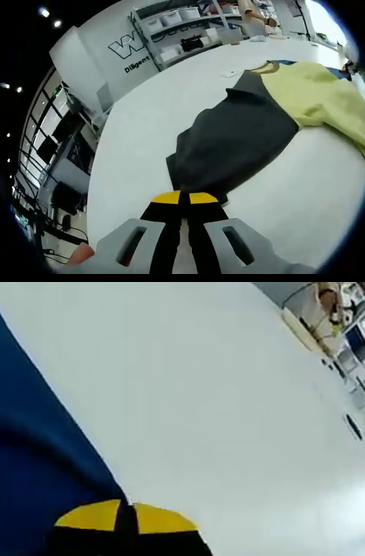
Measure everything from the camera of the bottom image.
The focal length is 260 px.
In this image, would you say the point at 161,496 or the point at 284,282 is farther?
the point at 284,282

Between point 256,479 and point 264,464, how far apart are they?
2.7cm

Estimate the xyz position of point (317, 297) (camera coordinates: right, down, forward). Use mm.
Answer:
(721, -560, 1091)

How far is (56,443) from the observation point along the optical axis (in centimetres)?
10.7

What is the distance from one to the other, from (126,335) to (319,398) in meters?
0.507

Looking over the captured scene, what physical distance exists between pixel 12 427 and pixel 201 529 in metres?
0.121

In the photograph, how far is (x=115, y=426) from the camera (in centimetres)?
15.0

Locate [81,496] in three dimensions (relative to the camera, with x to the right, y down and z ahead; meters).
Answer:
(-0.044, 0.036, 0.107)

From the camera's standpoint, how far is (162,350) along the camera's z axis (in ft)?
0.741

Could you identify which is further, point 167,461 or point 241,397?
point 241,397

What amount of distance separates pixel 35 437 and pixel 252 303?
706 millimetres

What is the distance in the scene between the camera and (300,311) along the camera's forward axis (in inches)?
44.84

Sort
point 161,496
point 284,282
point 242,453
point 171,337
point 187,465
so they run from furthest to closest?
point 284,282
point 171,337
point 242,453
point 187,465
point 161,496

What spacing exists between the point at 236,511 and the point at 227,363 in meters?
0.180

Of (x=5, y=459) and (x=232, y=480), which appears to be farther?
(x=232, y=480)

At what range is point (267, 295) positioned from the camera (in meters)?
1.056

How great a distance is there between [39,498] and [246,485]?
6.11 inches

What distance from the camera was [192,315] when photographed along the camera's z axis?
0.322 meters

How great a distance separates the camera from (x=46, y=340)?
0.147 metres

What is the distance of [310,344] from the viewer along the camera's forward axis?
89.7 centimetres

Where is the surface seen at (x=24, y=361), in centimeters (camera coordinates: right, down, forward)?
(-8.3, -2.9, 11.7)

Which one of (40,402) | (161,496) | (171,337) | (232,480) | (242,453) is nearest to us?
(40,402)

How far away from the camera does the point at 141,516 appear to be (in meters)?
0.099
